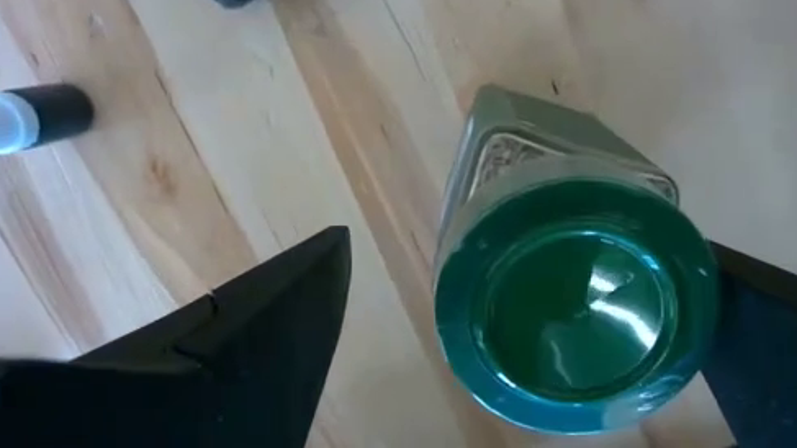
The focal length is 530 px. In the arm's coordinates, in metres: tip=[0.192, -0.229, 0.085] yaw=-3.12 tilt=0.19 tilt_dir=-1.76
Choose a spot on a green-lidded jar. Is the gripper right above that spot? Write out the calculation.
Green-lidded jar: at (576, 304)
Going straight down, the gripper lands at: (510, 252)
Error right in the image ≈ 0.006 m
Error up in the image ≈ 0.003 m
Image right, in the arm's axes = (cos(yaw), sin(yaw)) = (cos(-3.12), sin(-3.12)) = (-1.000, -0.022)
Image up, in the arm's axes = (-sin(yaw), cos(yaw)) = (0.022, -1.000)
Move = error right · image right + error up · image up = 0.006 · (-1.000, -0.022) + 0.003 · (0.022, -1.000) = (-0.006, -0.003) m
New position = tip + move = (0.192, -0.229) + (-0.006, -0.003) = (0.186, -0.232) m
Distance to move = √((-0.006)² + (-0.003)²) = 0.007 m
Lined up (within 0.02 m)? 0.007 < 0.02, so yes
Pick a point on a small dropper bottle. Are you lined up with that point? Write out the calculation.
Small dropper bottle: at (7, 120)
Going straight down, the gripper lands at: (510, 252)
Error right in the image ≈ -0.142 m
Error up in the image ≈ 0.024 m
Image right, in the arm's axes = (cos(yaw), sin(yaw)) = (cos(-3.12), sin(-3.12)) = (-1.000, -0.022)
Image up, in the arm's axes = (-sin(yaw), cos(yaw)) = (0.022, -1.000)
Move = error right · image right + error up · image up = -0.142 · (-1.000, -0.022) + 0.024 · (0.022, -1.000) = (0.143, -0.021) m
New position = tip + move = (0.192, -0.229) + (0.143, -0.021) = (0.335, -0.250) m
Distance to move = √(0.143² + (-0.021)²) = 0.145 m
Lined up (within 0.02 m)? 0.145 ≥ 0.02, so no
